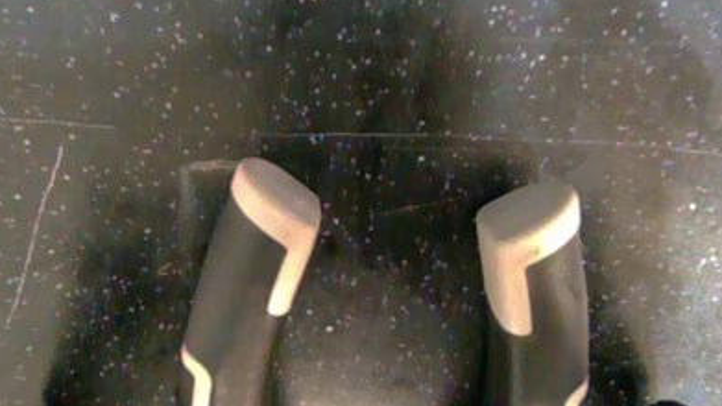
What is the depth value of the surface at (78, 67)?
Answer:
I'd estimate 8.0 centimeters.
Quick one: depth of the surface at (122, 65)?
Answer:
Somewhere near 8.0 centimeters.
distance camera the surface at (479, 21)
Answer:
The camera is 8.2 centimeters from the surface at (479, 21).
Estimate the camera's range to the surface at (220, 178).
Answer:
8.4 centimeters or so.
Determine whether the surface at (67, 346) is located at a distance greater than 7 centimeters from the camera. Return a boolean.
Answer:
true
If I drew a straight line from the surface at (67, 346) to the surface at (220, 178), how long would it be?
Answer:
They're about 3.6 centimeters apart.
